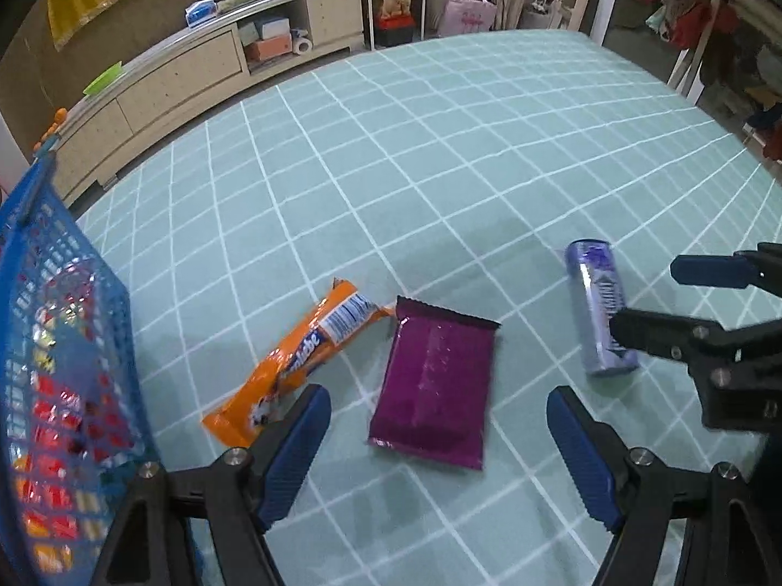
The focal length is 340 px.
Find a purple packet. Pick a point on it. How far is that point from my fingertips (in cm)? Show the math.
Where the fingertips would meet: at (436, 384), depth ≈ 13.1 cm
Purple packet: at (434, 384), depth ≈ 14.6 cm
Forward = object depth - fingertip depth = 14.6 - 13.1 = 1.5 cm
Right of the fingertips ≈ -0.1 cm
Down from the fingertips ≈ 0.4 cm
Total distance = √(forward² + right² + down²) = √(1.5² + (-0.1)² + 0.4²) = 1.6 cm
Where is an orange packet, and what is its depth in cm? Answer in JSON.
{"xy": [301, 357], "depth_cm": 13.9}
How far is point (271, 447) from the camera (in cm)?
7.4
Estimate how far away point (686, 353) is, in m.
0.089
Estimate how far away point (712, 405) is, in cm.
6.6
